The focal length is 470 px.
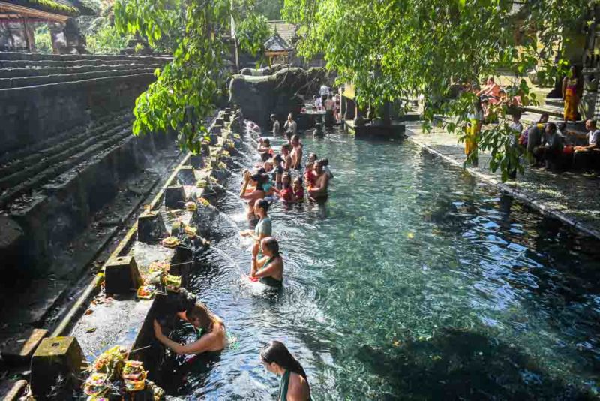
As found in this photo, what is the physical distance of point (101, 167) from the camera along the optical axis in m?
11.8

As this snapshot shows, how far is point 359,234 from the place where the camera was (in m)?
11.8

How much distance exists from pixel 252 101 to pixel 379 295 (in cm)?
2433

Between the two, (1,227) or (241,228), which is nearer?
(1,227)

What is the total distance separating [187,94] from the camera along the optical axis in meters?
5.72

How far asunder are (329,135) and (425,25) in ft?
62.6

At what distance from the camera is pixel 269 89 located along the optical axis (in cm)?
3039

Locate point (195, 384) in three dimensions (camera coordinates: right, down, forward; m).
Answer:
(-1.45, 2.56, 6.46)

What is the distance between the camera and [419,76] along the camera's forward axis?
375 inches

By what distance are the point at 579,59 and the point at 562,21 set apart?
14560 millimetres

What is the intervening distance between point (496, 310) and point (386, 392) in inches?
120

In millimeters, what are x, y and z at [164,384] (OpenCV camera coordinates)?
(-1858, 2517, 6383)

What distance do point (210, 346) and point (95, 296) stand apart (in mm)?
1921

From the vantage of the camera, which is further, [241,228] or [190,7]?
[241,228]

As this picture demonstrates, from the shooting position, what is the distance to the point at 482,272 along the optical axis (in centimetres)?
955

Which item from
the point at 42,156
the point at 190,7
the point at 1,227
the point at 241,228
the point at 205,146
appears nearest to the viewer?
the point at 190,7

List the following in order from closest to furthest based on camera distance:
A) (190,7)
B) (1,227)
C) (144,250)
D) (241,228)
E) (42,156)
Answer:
(190,7)
(1,227)
(144,250)
(42,156)
(241,228)

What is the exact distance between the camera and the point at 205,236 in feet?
37.6

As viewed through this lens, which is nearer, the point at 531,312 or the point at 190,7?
the point at 190,7

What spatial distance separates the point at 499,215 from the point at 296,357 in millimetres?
8135

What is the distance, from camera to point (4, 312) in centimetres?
677

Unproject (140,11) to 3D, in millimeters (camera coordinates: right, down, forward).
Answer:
(-1793, -2122, 5230)

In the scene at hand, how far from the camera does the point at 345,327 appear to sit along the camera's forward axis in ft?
25.5
